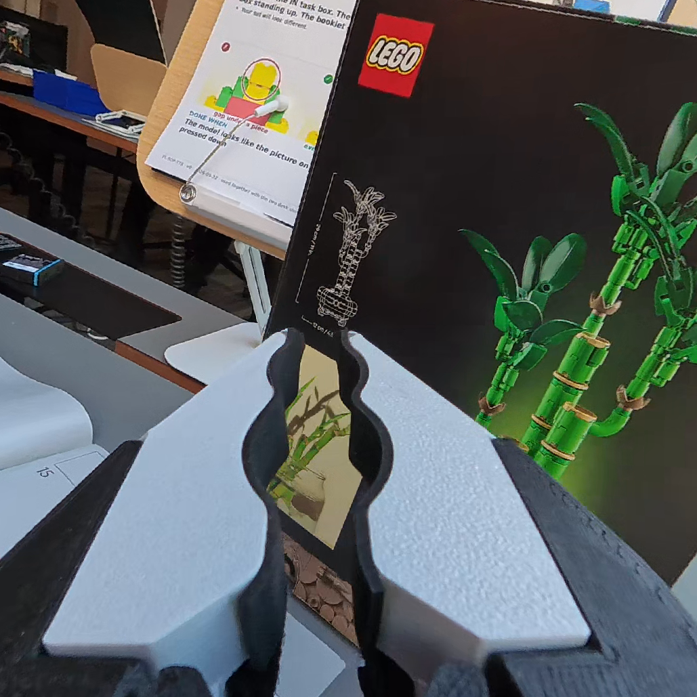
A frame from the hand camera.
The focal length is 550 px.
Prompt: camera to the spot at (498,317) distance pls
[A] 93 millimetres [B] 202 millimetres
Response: B

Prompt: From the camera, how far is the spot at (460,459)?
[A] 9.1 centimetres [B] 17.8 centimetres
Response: A

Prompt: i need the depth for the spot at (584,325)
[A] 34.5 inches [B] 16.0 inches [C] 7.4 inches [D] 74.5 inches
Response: C

